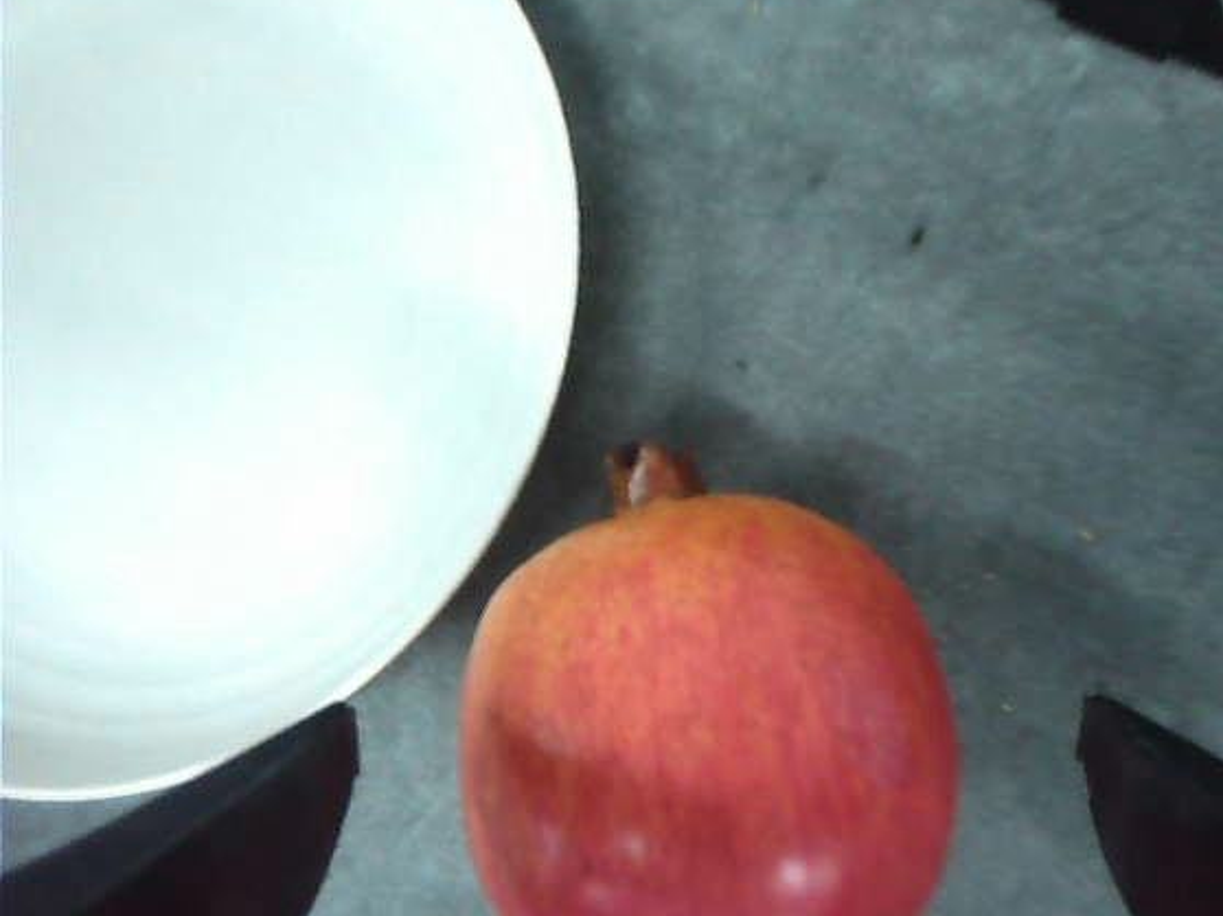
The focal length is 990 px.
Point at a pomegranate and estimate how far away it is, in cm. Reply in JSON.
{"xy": [709, 748], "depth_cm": 12.2}
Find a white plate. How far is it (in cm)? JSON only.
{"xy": [290, 189], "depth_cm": 21.6}
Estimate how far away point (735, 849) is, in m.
0.120
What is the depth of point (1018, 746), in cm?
18.5
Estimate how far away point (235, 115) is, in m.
0.220
